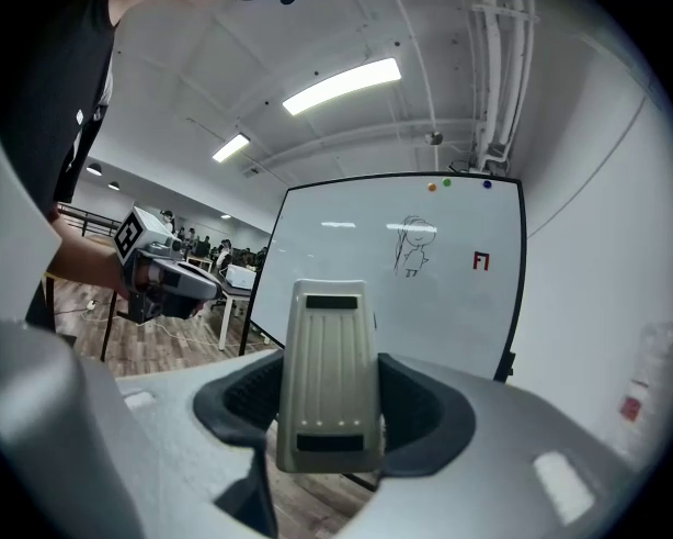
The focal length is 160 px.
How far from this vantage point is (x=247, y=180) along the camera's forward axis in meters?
4.017

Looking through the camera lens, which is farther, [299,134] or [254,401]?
[299,134]

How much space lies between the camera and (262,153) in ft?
10.370

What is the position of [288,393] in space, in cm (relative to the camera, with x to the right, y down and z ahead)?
(-2.5, 6.5, 7.3)

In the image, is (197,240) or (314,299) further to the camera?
(197,240)

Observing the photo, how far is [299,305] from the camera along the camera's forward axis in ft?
0.313

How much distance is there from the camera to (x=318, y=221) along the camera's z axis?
80.3 centimetres

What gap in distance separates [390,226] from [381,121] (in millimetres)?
2416

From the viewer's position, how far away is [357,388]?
75 millimetres

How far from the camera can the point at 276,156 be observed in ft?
10.286

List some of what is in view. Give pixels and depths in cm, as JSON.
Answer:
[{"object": "eraser", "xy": [329, 377], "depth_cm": 7.7}]

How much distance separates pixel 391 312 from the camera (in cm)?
53.6

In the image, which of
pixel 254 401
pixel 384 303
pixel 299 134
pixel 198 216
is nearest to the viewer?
pixel 254 401

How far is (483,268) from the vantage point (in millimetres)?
416

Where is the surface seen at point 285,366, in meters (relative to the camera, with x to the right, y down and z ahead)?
(-0.027, 0.052, 0.079)

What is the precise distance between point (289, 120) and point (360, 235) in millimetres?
3026

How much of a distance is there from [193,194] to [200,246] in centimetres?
152.8

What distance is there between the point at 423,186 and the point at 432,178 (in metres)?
0.049
